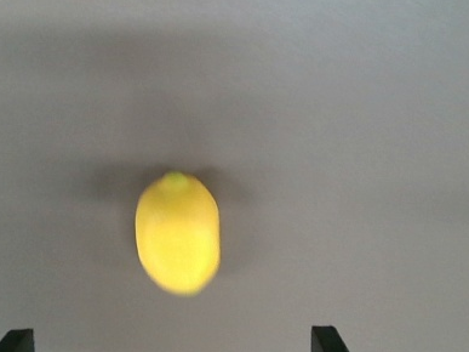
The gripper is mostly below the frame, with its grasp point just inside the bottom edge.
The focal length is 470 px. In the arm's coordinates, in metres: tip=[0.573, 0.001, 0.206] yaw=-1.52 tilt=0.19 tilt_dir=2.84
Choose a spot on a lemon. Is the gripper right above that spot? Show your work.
Lemon: pixel (178, 216)
Going straight down, the gripper lands at: (205, 164)
Error right in the image ≈ -0.016 m
Error up in the image ≈ -0.022 m
Image right, in the arm's axes = (cos(yaw), sin(yaw)) = (cos(-1.52), sin(-1.52)) = (0.051, -0.999)
Image up, in the arm's axes = (-sin(yaw), cos(yaw)) = (0.999, 0.051)
Move = error right × image right + error up × image up = -0.016 × (0.051, -0.999) + (-0.022) × (0.999, 0.051) = (-0.023, 0.015) m
Goal = tip + move = (0.573, 0.001) + (-0.023, 0.015) = (0.550, 0.016) m
Distance to move = √((-0.023)² + 0.015²) = 0.027 m
Lined up (within 0.02 m)? 0.027 ≥ 0.02, so no
